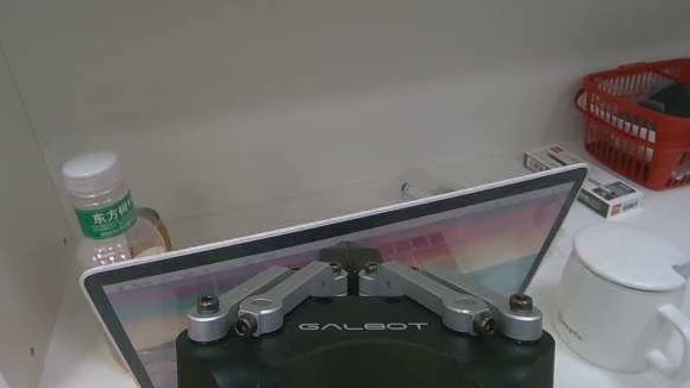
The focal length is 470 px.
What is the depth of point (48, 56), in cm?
48.4
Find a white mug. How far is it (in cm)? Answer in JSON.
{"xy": [622, 298], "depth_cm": 36.4}
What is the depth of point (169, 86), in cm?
53.5
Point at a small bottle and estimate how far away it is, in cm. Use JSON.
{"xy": [100, 206], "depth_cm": 34.4}
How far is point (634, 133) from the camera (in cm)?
60.9
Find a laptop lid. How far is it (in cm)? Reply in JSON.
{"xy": [299, 254], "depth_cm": 25.7}
